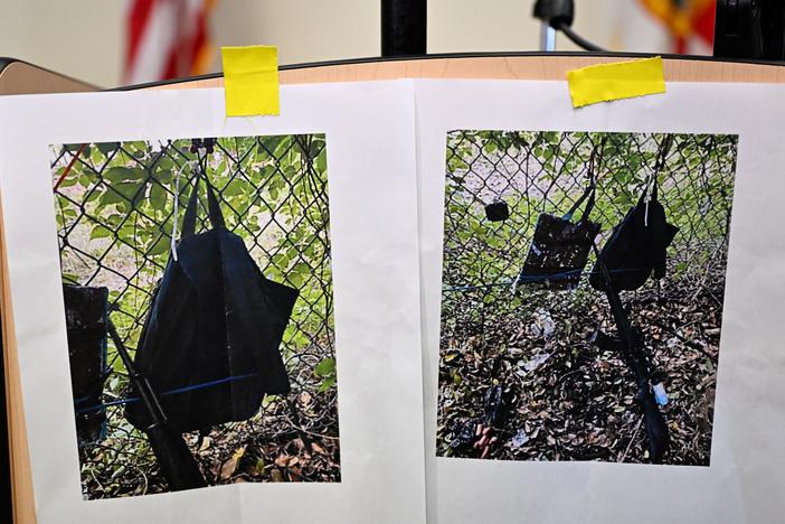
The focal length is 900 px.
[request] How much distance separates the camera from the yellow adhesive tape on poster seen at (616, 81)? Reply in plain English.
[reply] Looks like 0.474 m.
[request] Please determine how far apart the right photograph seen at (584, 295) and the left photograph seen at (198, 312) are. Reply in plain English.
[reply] They're about 0.208 m apart.
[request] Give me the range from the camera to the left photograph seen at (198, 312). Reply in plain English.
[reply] It's 0.482 m away.
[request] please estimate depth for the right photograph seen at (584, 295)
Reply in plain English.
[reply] 0.487 m from the camera.
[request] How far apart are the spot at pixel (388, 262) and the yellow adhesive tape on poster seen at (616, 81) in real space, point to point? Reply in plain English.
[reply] The distance is about 0.153 m.
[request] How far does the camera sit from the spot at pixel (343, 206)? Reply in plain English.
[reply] Roughly 0.477 m from the viewpoint.
